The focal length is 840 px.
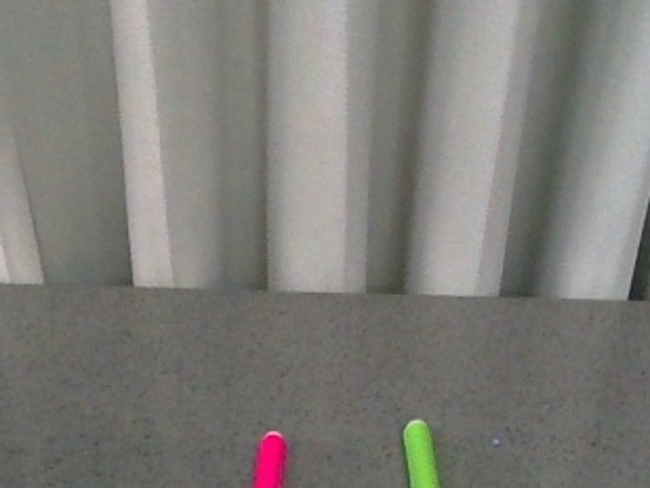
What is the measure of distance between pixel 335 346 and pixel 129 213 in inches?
7.36

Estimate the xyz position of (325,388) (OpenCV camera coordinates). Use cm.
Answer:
(-0.1, 9.4, 54.6)

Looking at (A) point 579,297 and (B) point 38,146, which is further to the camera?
(A) point 579,297

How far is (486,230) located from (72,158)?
0.318 m

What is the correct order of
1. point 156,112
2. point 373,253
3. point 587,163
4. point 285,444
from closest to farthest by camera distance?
point 285,444
point 156,112
point 587,163
point 373,253

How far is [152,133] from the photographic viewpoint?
0.584 meters

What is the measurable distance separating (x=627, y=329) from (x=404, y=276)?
171mm

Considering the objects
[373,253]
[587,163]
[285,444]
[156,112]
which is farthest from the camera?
[373,253]

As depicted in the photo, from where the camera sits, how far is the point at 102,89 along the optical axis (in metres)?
0.612

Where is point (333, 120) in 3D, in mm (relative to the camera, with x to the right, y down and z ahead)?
(5, -84, 582)

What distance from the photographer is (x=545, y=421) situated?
526 millimetres

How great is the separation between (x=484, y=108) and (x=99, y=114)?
0.280 metres

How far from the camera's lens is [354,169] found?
0.607 m

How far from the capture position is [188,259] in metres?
0.650

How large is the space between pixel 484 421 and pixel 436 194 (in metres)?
0.181

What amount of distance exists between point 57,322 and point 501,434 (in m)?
0.321

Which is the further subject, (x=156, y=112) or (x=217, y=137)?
(x=217, y=137)

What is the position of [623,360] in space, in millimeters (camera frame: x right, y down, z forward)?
(203, 80, 589)

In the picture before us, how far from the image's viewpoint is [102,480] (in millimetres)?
461

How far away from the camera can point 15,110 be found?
0.589 m

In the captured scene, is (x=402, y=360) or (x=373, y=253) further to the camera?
(x=373, y=253)

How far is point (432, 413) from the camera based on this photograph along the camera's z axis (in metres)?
0.529

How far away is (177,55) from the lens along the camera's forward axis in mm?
566
